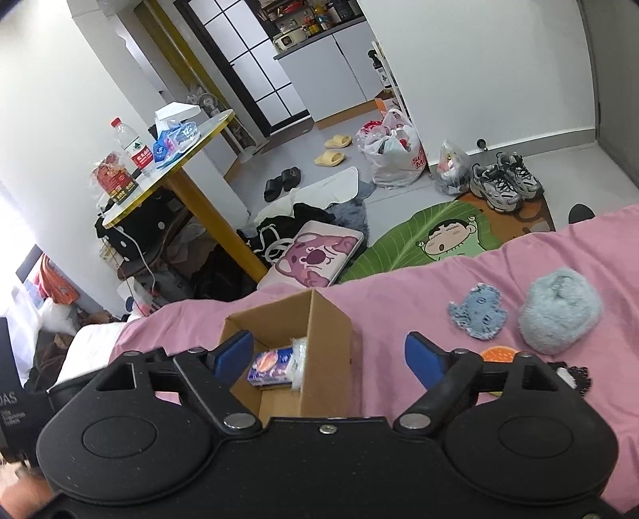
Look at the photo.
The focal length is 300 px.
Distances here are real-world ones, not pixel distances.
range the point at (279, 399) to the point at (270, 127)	307.1 cm
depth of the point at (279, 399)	36.9 cm
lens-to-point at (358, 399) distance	32.8 cm
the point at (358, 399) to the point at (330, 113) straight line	239.1 cm
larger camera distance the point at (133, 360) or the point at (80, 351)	The point at (80, 351)
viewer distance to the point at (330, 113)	225.6 cm
